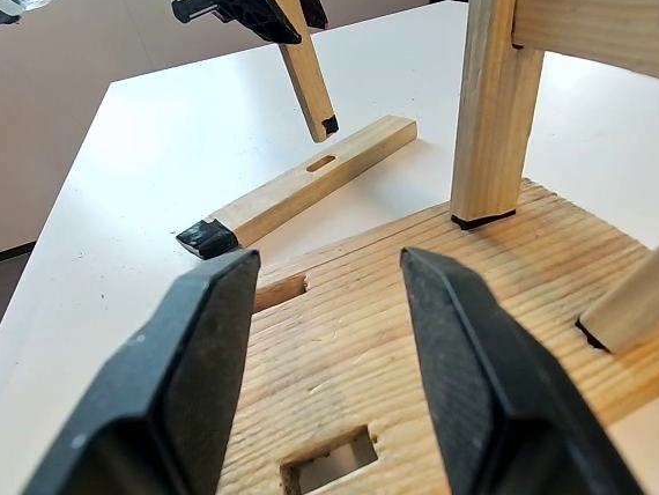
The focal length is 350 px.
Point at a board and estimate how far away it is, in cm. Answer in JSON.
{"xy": [332, 367], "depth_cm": 14.8}
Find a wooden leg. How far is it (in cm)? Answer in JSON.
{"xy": [502, 73], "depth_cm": 16.6}
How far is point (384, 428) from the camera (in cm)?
12.7
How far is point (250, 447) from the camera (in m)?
0.129
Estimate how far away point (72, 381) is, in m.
0.199
